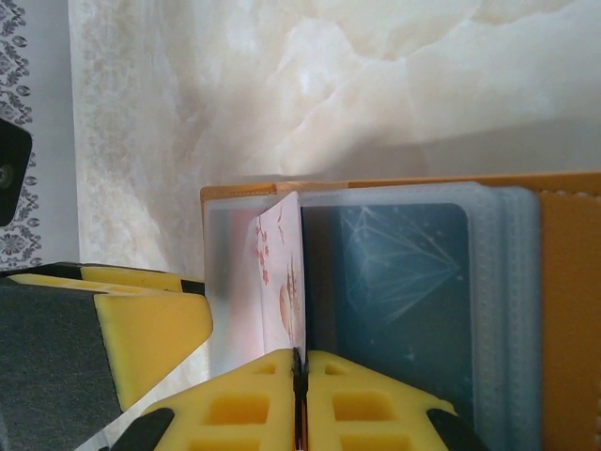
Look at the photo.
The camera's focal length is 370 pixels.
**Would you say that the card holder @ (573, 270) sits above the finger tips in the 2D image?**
yes

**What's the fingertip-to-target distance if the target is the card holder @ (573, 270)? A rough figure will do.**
0.06 metres

